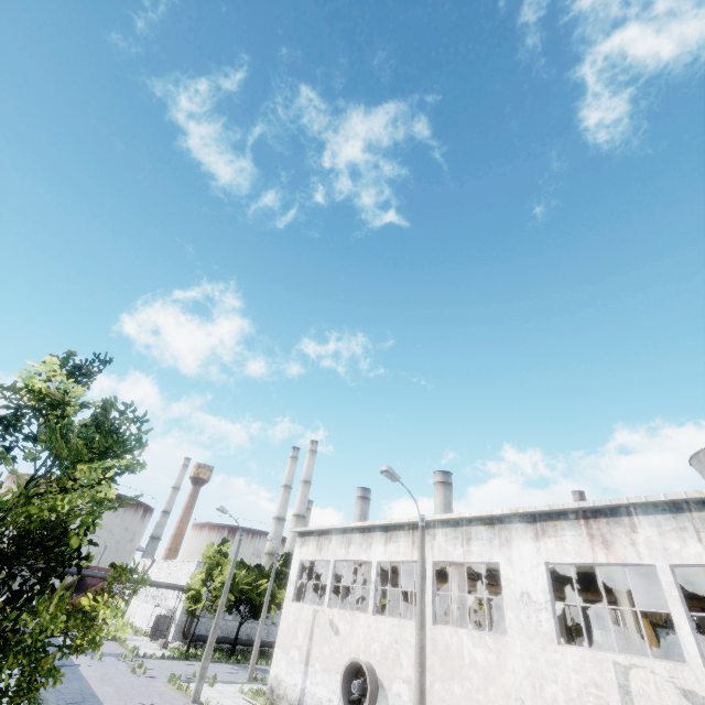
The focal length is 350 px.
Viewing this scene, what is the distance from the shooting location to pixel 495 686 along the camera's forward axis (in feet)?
45.0

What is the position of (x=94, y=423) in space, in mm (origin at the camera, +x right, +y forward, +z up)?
(-5573, 7605, -1533)

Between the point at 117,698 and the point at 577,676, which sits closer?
the point at 577,676

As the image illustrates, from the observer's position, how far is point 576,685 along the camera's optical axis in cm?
1202

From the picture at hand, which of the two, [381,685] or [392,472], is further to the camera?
[381,685]

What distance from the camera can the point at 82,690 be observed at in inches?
771

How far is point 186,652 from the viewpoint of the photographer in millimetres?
33344

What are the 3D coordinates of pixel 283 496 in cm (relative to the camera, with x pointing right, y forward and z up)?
(-1405, 7194, -2934)

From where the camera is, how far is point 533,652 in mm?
13312

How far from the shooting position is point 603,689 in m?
11.5

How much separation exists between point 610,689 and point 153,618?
2023 inches

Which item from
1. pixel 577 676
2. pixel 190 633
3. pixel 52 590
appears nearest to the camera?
pixel 52 590

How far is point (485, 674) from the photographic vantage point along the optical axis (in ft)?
46.4

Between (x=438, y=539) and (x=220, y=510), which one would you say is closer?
(x=438, y=539)

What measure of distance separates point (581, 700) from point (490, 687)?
3364 mm

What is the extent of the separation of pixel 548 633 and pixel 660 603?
15542mm

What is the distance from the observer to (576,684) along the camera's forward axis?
12.0m

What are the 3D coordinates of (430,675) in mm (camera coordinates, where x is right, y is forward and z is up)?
(3449, 15656, -14360)

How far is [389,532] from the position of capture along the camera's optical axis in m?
21.1

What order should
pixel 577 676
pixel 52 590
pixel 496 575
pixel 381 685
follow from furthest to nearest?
1. pixel 496 575
2. pixel 381 685
3. pixel 577 676
4. pixel 52 590

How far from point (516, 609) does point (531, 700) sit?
8.68 feet

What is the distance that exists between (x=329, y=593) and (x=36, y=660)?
66.0ft

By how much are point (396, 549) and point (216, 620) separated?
509 inches
